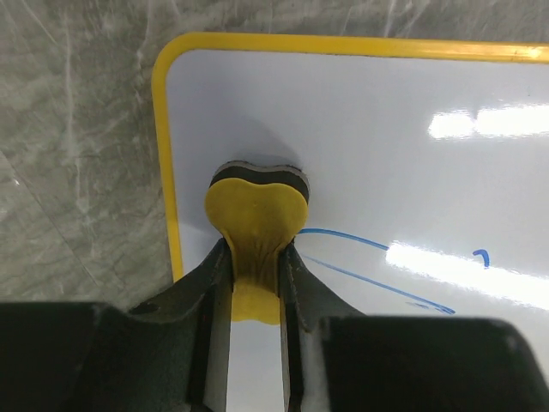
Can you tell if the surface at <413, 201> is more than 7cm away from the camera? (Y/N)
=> Y
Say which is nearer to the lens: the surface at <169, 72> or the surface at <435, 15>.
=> the surface at <169, 72>
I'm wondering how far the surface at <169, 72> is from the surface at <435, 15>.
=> 17.4cm
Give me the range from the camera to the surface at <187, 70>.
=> 12.4cm
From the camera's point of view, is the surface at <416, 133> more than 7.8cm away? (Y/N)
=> Y
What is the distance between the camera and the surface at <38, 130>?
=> 12.5cm
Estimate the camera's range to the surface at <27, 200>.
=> 13.4cm
